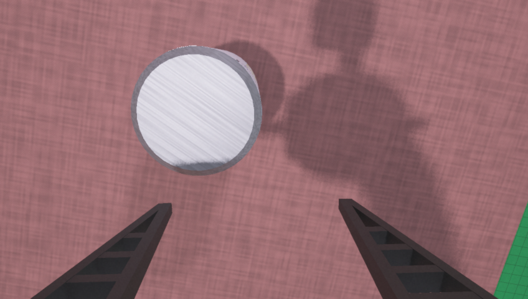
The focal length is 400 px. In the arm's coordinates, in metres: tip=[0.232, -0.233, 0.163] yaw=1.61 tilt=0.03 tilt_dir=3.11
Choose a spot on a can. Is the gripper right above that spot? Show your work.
Can: at (197, 109)
Going straight down, the gripper lands at: (253, 124)
Gap right in the picture ~ -0.028 m
Gap up in the picture ~ 0.028 m
Picture right, in the arm's axes = (cos(yaw), sin(yaw)) = (cos(1.61), sin(1.61)) = (-0.039, 0.999)
Picture up, in the arm's axes = (-sin(yaw), cos(yaw)) = (-0.999, -0.039)
Move = gap right * picture right + gap up * picture up = -0.028 * (-0.039, 0.999) + 0.028 * (-0.999, -0.039) = (-0.027, -0.029) m
Target = tip + move = (0.232, -0.233) + (-0.027, -0.029) = (0.205, -0.262) m
Distance to move = sqrt((-0.027)**2 + (-0.029)**2) = 0.040 m
Lined up (within 0.02 m)? 0.040 >= 0.02, so no
